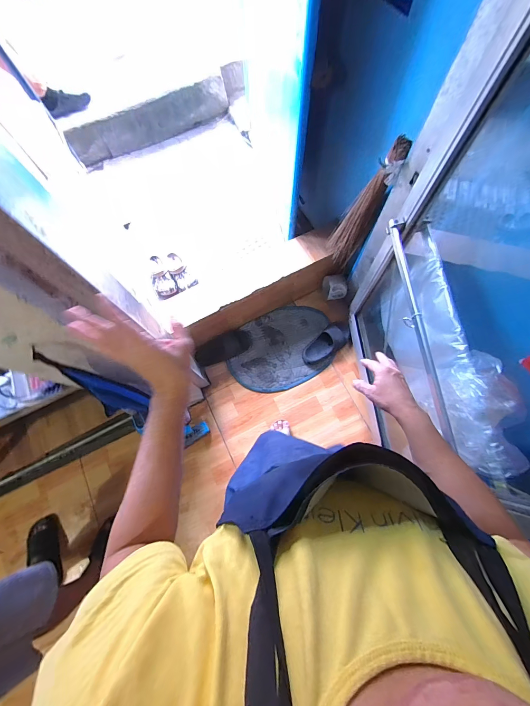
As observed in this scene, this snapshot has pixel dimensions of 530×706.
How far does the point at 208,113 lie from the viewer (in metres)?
2.030

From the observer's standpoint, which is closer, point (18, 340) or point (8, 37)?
point (18, 340)

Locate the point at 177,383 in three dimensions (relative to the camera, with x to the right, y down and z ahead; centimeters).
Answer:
(-11.9, 4.1, 40.0)

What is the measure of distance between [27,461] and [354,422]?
161.7 centimetres

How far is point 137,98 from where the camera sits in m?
1.901

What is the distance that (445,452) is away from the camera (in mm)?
449

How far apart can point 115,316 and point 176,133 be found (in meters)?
2.268

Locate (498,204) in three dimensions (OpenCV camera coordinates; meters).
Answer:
(1.385, -0.881, 1.757)

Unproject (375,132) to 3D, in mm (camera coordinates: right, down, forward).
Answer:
(358, -718, 965)

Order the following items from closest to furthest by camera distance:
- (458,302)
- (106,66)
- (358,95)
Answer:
(358,95) < (458,302) < (106,66)

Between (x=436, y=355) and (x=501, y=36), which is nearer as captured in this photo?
(x=501, y=36)

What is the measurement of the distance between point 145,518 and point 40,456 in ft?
4.866

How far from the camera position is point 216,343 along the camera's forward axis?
145.3cm

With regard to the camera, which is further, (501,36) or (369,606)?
(501,36)

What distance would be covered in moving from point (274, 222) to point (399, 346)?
99.6 centimetres

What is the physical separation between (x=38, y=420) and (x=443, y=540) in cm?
176.1

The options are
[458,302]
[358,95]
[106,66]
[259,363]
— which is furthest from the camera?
[106,66]

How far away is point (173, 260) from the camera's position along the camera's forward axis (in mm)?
1611

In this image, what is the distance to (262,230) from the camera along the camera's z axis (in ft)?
5.397

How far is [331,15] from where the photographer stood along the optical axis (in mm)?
911

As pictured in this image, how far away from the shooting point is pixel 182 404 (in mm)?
409

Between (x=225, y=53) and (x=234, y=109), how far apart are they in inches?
12.06

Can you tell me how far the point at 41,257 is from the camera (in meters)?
0.418
